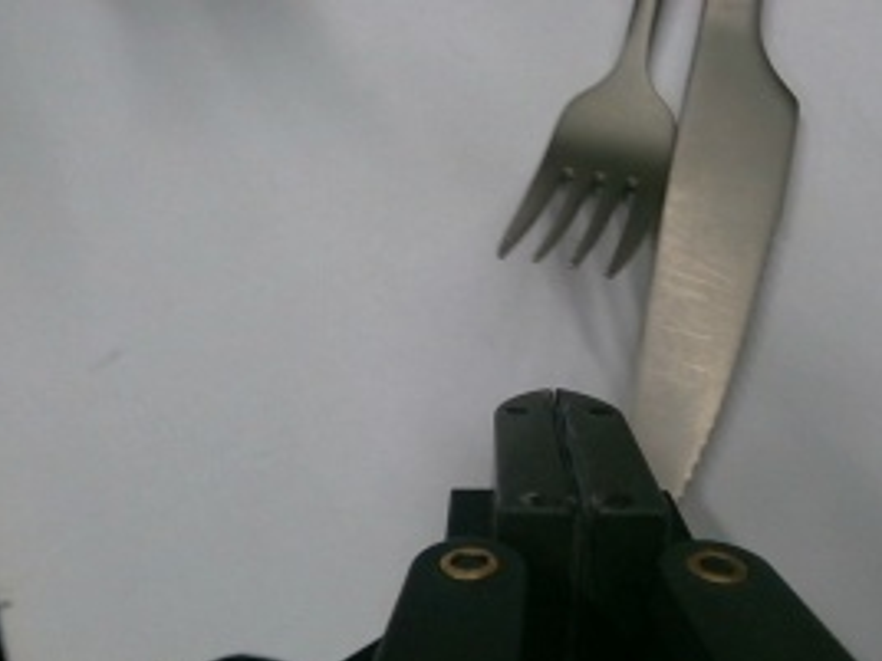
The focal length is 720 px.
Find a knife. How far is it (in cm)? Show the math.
Position in the image: (728, 169)
Edge pixels: (660, 237), (764, 257)
Size in pixels = √((764 − 660)² + (257 − 237)²) = 106 px
Physical size ≈ 1.8 cm
Distance from the camera = focal length × physical size / size in pixels = 720 × 1.8 / 106 = 12.2 cm
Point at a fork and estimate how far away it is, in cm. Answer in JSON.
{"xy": [610, 152], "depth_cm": 13.2}
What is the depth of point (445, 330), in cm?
12.7
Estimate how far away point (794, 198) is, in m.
0.127
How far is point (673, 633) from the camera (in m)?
0.066
